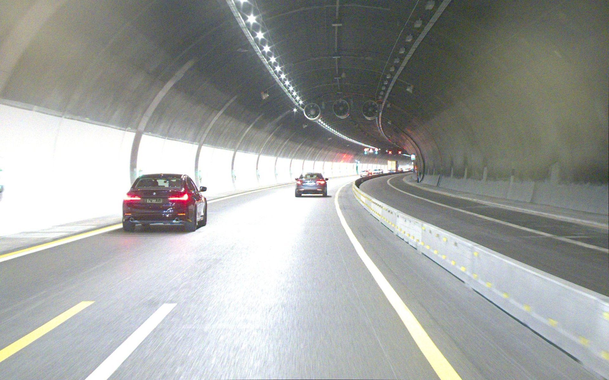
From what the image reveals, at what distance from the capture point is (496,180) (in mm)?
61512

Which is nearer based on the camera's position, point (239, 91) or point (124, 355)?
point (124, 355)

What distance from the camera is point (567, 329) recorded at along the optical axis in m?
9.17

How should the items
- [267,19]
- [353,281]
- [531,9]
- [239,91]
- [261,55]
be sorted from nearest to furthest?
[353,281], [531,9], [267,19], [261,55], [239,91]

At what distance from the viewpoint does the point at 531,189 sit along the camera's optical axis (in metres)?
49.8

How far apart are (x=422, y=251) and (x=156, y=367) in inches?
497

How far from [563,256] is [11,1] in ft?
37.3

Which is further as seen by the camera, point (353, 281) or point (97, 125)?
point (97, 125)

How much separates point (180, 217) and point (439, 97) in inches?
1906

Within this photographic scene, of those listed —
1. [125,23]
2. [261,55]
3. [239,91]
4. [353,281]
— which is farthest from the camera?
[239,91]

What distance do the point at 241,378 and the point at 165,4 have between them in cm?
2408

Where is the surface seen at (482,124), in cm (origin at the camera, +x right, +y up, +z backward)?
(1054, 360, -6375)

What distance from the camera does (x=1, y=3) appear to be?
2054 cm

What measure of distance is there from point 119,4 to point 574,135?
20.5 meters

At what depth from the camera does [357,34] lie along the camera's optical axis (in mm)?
53091

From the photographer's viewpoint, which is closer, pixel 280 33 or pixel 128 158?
pixel 128 158

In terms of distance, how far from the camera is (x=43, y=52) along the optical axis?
2493 centimetres

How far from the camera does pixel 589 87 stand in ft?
118

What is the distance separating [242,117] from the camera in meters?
70.6

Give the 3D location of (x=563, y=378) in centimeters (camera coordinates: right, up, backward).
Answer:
(194, -142, -806)

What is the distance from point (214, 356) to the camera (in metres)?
9.03

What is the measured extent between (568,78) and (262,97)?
35063mm

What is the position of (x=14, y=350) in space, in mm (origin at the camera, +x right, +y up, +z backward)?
(-2422, -1377, -9137)
